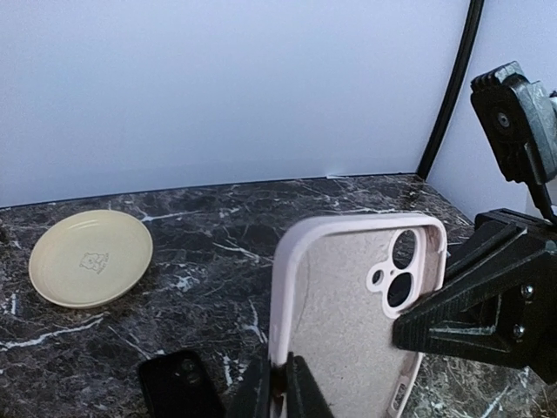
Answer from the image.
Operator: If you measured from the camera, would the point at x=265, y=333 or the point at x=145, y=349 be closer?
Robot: The point at x=145, y=349.
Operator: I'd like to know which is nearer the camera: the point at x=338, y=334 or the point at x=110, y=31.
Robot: The point at x=338, y=334.
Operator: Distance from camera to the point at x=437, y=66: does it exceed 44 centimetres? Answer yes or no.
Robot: Yes.
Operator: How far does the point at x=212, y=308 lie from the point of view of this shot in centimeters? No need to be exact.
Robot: 37 centimetres.
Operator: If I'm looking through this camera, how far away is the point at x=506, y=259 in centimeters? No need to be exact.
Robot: 10 centimetres.
